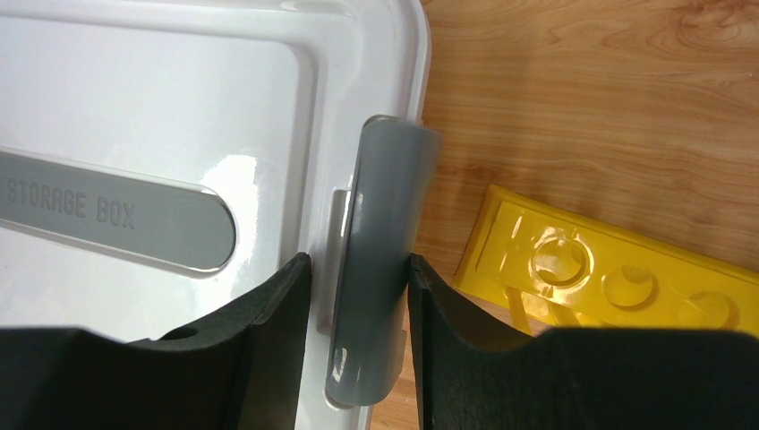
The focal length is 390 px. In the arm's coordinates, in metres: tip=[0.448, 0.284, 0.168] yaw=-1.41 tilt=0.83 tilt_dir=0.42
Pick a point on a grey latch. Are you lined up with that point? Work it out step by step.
Grey latch: pixel (399, 147)
Spot straight below the gripper: (360, 263)
Gap right in the image ≈ 0.019 m
Gap up in the image ≈ 0.042 m
Image right, in the arm's axes = (cos(yaw), sin(yaw)) = (cos(-1.41), sin(-1.41)) = (0.160, -0.987)
Image up, in the arm's axes = (-sin(yaw), cos(yaw)) = (0.987, 0.160)
Move = gap right × image right + gap up × image up = 0.019 × (0.160, -0.987) + 0.042 × (0.987, 0.160) = (0.044, -0.012) m
Goal = tip + move = (0.448, 0.284) + (0.044, -0.012) = (0.492, 0.272) m
Distance to move = √(0.044² + (-0.012)²) = 0.046 m
Lined up (within 0.02 m)? 0.046 ≥ 0.02, so no
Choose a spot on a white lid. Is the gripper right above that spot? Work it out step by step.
White lid: pixel (217, 96)
Spot straight below the gripper: (360, 263)
Gap right in the image ≈ -0.052 m
Gap up in the image ≈ 0.063 m
Image right, in the arm's axes = (cos(yaw), sin(yaw)) = (cos(-1.41), sin(-1.41)) = (0.160, -0.987)
Image up, in the arm's axes = (-sin(yaw), cos(yaw)) = (0.987, 0.160)
Move = gap right × image right + gap up × image up = -0.052 × (0.160, -0.987) + 0.063 × (0.987, 0.160) = (0.054, 0.061) m
Goal = tip + move = (0.448, 0.284) + (0.054, 0.061) = (0.502, 0.345) m
Distance to move = √(0.054² + 0.061²) = 0.081 m
Lined up (within 0.02 m)? 0.081 ≥ 0.02, so no
